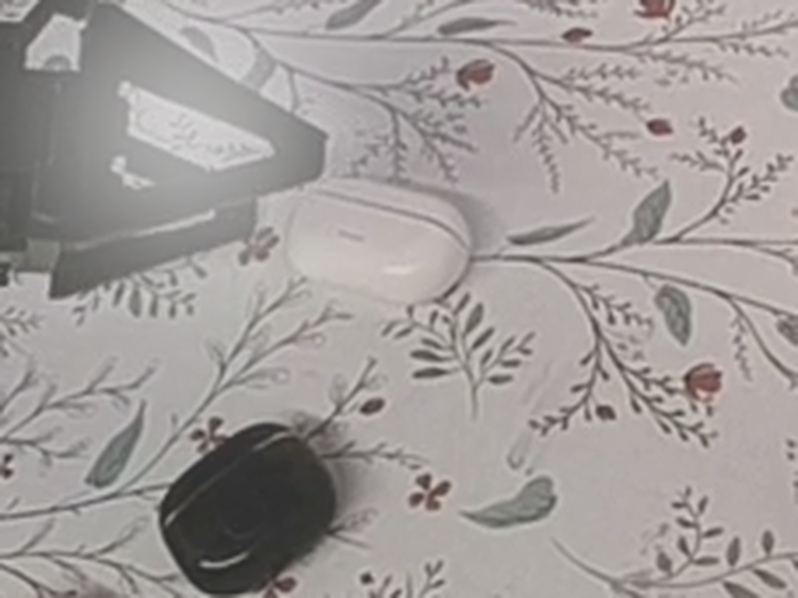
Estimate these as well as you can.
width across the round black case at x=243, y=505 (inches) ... 2.1
